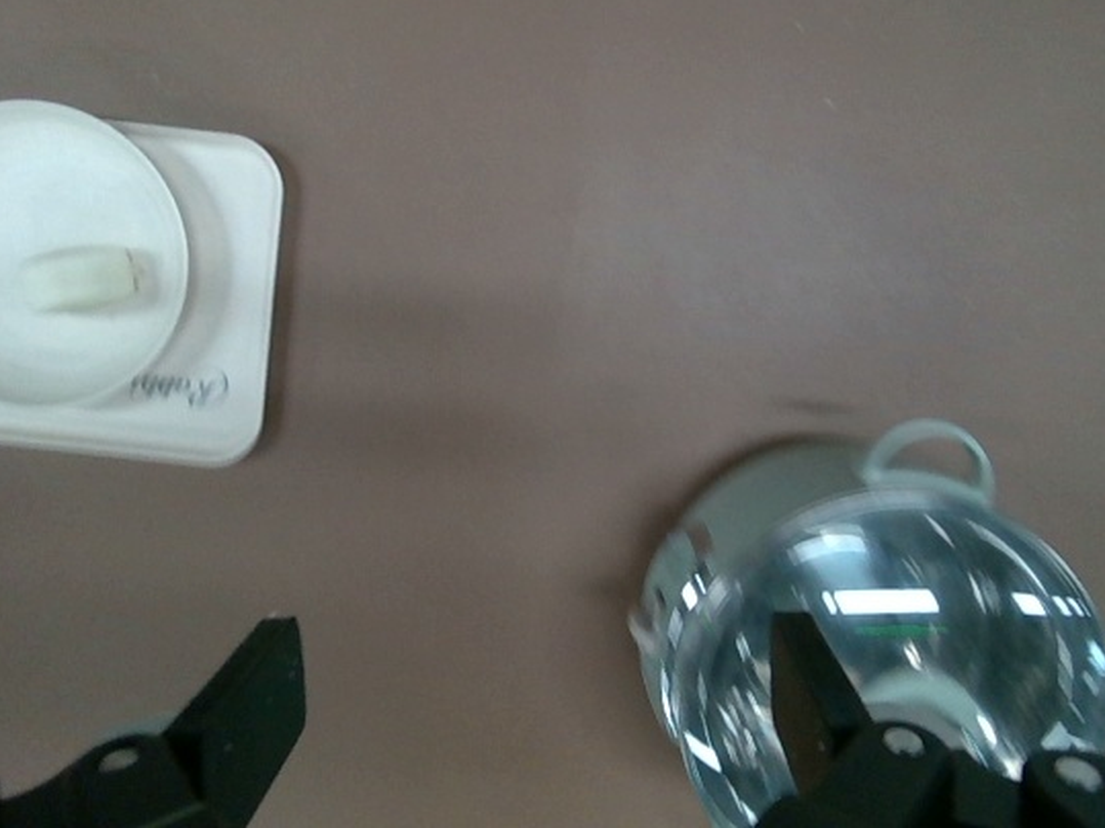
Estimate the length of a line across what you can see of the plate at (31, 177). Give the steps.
Physical size ≈ 20.2 cm
Edges: (58, 105), (58, 402)
Size in pixels = 402 - 105 = 297 px
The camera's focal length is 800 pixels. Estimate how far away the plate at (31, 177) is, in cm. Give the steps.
Distance from the camera = focal length × physical size / size in pixels = 800 × 20.2 / 297 = 54.4 cm
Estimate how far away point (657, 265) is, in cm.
55.0
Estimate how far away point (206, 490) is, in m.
0.555
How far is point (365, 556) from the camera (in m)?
0.561
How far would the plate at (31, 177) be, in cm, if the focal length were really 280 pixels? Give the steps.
Distance from the camera = focal length × physical size / size in pixels = 280 × 20.2 / 297 = 19.0 cm
